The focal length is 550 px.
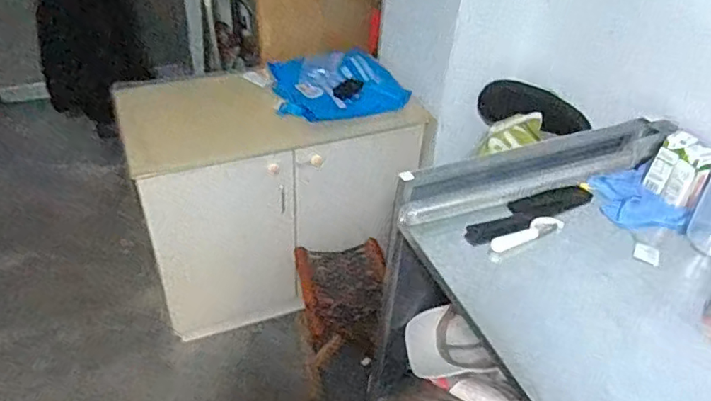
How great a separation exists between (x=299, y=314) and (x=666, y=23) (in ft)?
4.084

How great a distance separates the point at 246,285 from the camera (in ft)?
5.374

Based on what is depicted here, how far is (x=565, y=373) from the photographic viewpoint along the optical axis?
2.550ft

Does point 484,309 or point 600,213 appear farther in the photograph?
point 600,213

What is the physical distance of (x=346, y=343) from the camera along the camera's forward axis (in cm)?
162.1

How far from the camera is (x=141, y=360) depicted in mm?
1642

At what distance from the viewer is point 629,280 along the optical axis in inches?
36.11

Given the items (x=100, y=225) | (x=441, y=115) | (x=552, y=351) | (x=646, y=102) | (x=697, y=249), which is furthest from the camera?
(x=100, y=225)

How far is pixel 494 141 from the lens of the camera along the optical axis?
1.465 meters

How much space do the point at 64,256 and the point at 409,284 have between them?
1297mm

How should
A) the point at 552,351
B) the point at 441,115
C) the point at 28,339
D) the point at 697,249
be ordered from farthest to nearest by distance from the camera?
the point at 28,339 > the point at 441,115 > the point at 697,249 > the point at 552,351

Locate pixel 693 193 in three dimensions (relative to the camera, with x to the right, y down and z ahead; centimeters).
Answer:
(63.7, -1.3, 103.5)

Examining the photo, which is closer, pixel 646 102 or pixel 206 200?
pixel 646 102

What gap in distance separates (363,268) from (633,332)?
845mm

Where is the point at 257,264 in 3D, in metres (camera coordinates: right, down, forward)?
(-0.291, 0.190, 1.624)

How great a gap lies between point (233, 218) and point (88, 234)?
2.614ft

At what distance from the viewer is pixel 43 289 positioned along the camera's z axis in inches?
73.05

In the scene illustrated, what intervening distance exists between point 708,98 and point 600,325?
597 mm

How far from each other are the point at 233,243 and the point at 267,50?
73.7 centimetres

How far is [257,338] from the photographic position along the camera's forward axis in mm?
1685

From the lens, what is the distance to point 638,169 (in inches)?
44.49

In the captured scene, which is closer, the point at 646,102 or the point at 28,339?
the point at 646,102

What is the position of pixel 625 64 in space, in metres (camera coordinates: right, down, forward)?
(0.627, -0.316, 1.274)
